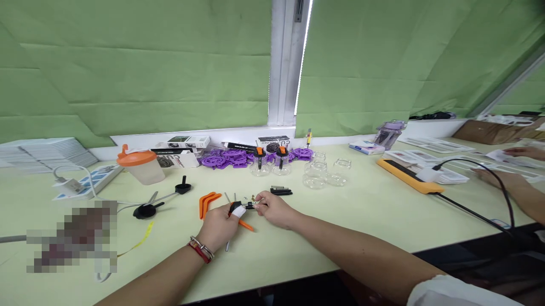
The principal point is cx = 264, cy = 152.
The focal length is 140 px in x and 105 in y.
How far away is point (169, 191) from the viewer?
0.431 metres

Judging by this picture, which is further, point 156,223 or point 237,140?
point 237,140

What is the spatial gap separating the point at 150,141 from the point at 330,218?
72.5 cm

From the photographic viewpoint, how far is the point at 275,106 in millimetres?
683

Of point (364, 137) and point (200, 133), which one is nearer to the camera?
point (200, 133)

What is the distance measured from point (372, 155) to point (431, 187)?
0.858 feet

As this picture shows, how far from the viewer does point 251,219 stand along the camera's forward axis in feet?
1.082

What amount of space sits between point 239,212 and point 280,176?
24.1 cm

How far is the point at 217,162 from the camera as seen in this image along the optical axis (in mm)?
564

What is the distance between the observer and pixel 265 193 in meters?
0.348

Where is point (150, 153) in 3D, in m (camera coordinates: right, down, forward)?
(-0.364, 0.004, 0.433)

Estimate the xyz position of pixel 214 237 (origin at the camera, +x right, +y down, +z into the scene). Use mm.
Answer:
(-89, 201, 243)

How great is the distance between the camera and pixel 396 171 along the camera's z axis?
1.666ft

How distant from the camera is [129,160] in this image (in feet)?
1.311

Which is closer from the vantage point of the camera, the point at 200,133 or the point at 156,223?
the point at 156,223

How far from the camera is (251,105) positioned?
0.612 metres

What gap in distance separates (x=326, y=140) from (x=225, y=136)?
0.542 metres

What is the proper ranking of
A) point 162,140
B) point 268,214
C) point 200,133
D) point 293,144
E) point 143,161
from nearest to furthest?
point 268,214 → point 143,161 → point 162,140 → point 200,133 → point 293,144

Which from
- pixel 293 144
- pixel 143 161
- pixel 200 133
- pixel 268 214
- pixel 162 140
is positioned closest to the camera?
pixel 268 214

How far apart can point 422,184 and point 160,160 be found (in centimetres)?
91.3

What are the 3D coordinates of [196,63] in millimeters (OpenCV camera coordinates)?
(-234, -407, 464)

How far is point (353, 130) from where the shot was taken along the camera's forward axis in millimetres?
753

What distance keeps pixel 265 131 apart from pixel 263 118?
0.081 m
